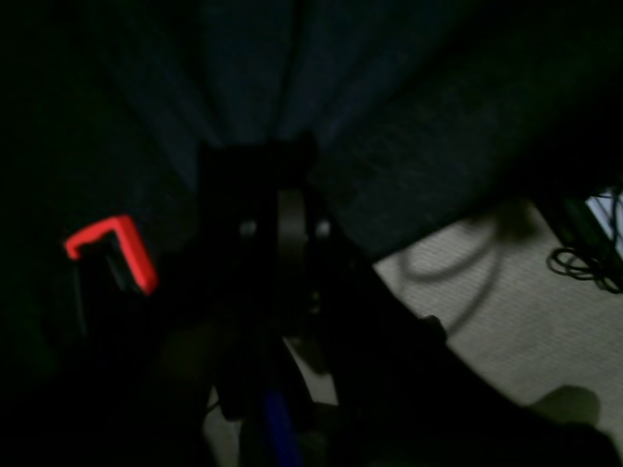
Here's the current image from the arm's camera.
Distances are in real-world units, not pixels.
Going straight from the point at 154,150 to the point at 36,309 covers 9.3 cm.
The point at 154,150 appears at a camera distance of 13.1 cm.
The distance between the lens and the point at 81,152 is 13.1 cm.
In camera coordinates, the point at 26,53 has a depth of 12.4 cm.
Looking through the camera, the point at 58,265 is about 14.2 cm away.
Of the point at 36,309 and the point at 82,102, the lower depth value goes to the point at 82,102.
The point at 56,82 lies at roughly 12.6 cm from the camera.
